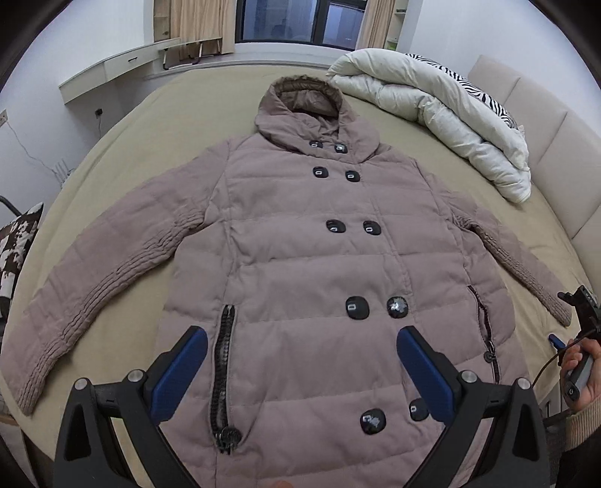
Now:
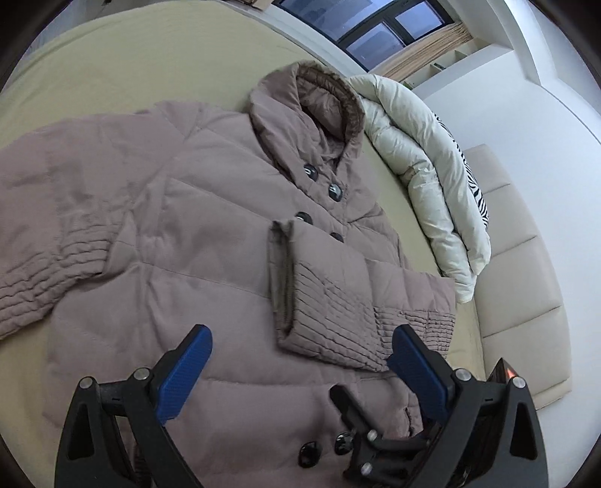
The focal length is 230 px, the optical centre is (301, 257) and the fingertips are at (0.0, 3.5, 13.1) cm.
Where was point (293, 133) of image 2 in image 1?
[291, 128]
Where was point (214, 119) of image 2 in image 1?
[239, 144]
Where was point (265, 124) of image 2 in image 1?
[269, 131]
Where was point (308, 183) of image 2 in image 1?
[314, 149]
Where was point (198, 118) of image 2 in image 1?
[229, 147]
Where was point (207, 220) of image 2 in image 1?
[255, 189]
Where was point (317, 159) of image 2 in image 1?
[316, 135]
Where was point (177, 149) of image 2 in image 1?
[224, 166]
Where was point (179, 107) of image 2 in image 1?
[214, 147]
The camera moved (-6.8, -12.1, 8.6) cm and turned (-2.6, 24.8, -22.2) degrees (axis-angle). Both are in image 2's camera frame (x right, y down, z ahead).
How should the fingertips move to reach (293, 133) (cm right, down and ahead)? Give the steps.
Same point in image 1: (291, 128)
Lens distortion: too large to triangulate
Estimated depth ≈ 26.7 cm
Right of the camera ≈ -1.0 cm
Down from the camera ≈ -16.0 cm
From the fingertips = (right, down, depth) - fingertips = (-1.0, -16.0, 26.7) - (0.0, 3.5, 13.1) = (-1.0, -19.5, 13.6) cm
Between the fingers? no
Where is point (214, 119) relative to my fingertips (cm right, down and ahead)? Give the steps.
Same point in image 1: (239, 144)
Lens distortion: significant, but it mostly cancels in the depth
Without the rotation = (239, 144) rotated by (2.6, -24.8, 22.2) degrees = (176, 66)
Parallax in y = 66 - 119 = -53 px
Pixels from centre = 66 - 257 = -191 px
Depth = (focal length · move down - pixels from centre · move ahead) / parallax = (230 · (-12.1) - (-191) · 8.6) / (-53) = (-2783 - (-1642.6)) / (-53) = -1140.4 / (-53) = 21.5 cm
Right of the camera ≈ -10.0 cm
Down from the camera ≈ -15.8 cm
From the fingertips = (right, down, depth) - fingertips = (-10.0, -15.8, 21.5) - (0.0, 3.5, 13.1) = (-10.0, -19.3, 8.4) cm
Between the fingers? no
